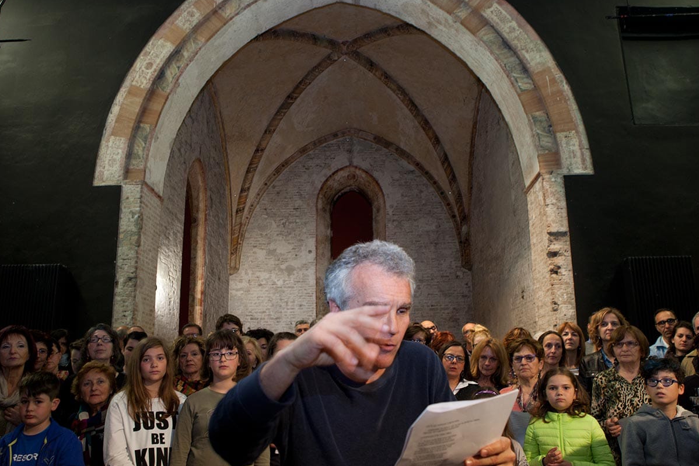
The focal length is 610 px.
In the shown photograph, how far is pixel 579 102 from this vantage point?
8.21 m

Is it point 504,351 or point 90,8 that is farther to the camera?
point 90,8

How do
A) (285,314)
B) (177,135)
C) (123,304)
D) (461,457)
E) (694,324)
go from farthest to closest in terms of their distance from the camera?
1. (285,314)
2. (177,135)
3. (123,304)
4. (694,324)
5. (461,457)

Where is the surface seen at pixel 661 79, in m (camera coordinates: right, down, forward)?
(4.44, -2.19, 8.72)

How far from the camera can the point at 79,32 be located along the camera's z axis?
877 centimetres

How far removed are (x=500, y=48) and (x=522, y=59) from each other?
33 centimetres

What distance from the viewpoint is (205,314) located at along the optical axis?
41.2 feet

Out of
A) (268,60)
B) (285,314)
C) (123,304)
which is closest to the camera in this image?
(123,304)

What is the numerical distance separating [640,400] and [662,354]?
7.05ft

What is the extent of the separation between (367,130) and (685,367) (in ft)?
39.8

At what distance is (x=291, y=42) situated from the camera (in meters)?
12.7

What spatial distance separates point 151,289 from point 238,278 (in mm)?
7161

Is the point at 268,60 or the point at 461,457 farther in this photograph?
the point at 268,60

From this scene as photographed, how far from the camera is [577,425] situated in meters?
3.60

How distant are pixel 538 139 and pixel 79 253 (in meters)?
6.19

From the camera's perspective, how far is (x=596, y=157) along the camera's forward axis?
803 cm

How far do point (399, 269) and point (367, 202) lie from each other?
49.7 ft

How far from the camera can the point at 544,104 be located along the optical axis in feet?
27.1

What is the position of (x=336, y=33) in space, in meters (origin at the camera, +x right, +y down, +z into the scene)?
(-0.26, -4.20, 12.94)

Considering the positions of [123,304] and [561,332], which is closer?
[561,332]

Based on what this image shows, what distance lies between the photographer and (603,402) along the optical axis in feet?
13.6

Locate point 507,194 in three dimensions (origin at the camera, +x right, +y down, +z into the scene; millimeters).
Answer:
(2769, -674, 10709)

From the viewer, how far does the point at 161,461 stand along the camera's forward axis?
3589mm
